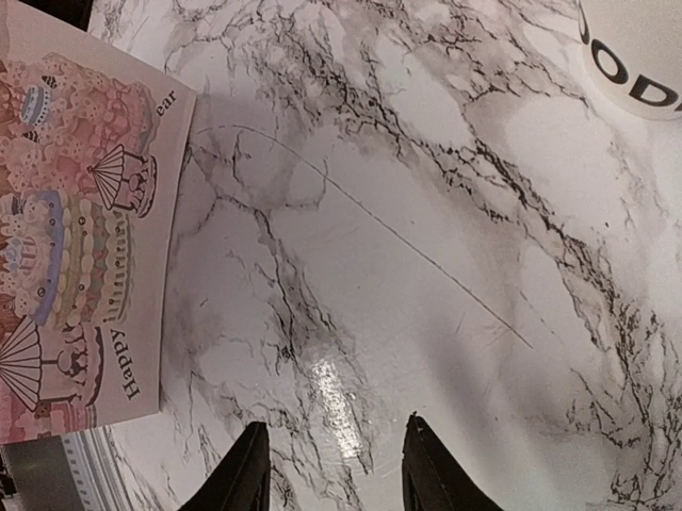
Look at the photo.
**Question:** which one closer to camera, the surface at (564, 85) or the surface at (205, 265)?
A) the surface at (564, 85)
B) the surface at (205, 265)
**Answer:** A

